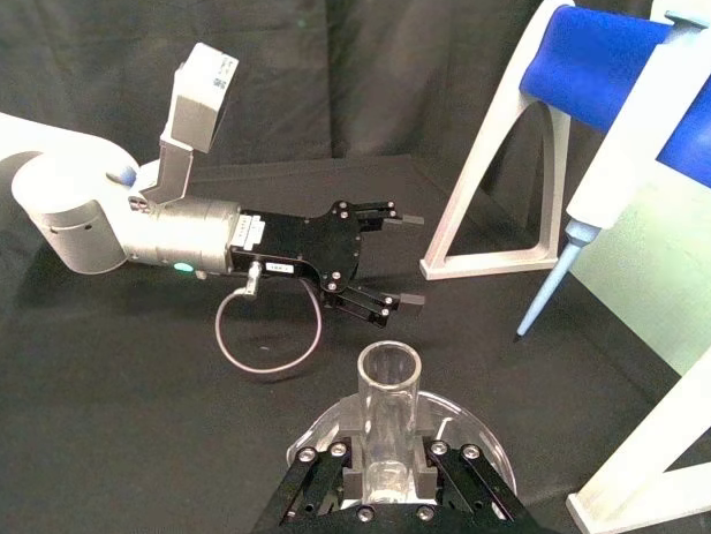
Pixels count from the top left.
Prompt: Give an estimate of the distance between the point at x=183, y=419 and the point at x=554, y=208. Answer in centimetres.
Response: 41.8 cm

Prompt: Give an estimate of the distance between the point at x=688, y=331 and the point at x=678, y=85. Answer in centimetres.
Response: 63.3 cm

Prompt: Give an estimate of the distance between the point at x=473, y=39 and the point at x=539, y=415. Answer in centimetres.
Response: 57.8 cm

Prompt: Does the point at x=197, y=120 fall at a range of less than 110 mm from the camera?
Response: no

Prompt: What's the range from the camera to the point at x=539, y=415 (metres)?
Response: 0.371 m

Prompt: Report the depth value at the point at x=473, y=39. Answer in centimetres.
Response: 70.2 cm

